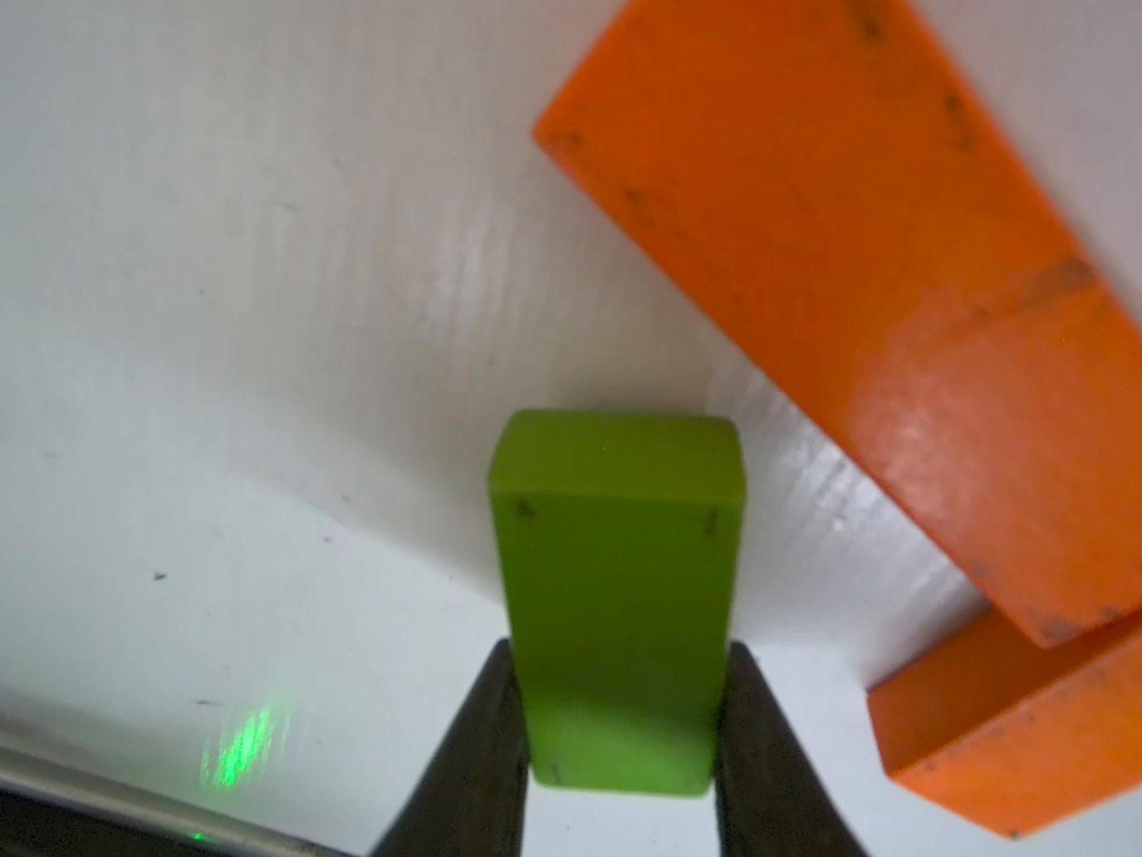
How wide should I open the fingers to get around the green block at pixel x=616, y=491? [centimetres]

2.9

